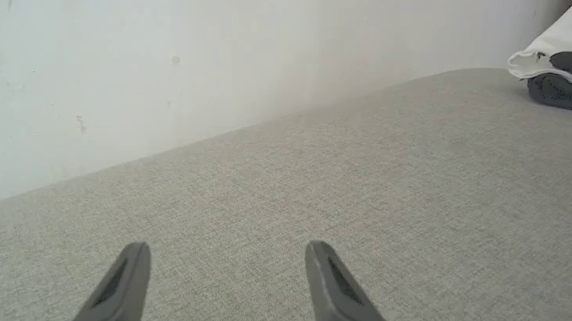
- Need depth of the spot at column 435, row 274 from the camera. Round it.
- 17 centimeters.
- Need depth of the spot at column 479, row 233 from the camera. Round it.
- 19 centimeters.
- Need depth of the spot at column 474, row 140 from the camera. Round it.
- 29 centimeters.
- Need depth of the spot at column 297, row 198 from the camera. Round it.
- 23 centimeters.
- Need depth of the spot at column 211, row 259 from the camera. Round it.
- 18 centimeters.
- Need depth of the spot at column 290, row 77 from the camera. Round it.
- 57 centimeters.
